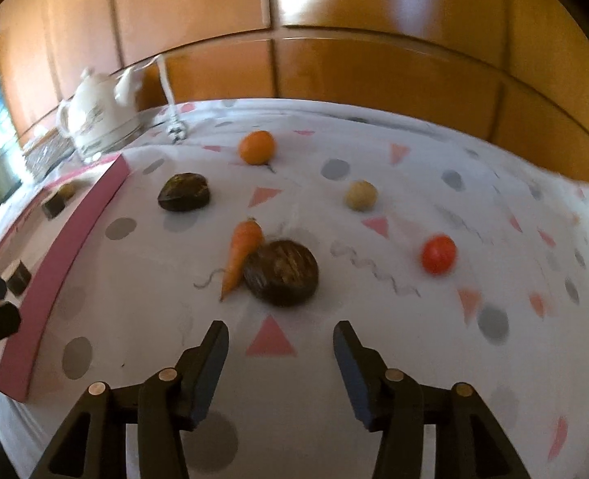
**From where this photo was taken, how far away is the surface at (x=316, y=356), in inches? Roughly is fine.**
5 in.

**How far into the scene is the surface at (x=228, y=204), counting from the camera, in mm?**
211 mm.

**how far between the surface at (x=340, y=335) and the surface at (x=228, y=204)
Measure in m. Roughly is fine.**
0.15 m.

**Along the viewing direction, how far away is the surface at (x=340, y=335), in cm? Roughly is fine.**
11 cm.

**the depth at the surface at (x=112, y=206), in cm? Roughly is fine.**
21 cm.

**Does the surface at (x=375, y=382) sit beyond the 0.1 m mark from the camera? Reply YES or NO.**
NO.

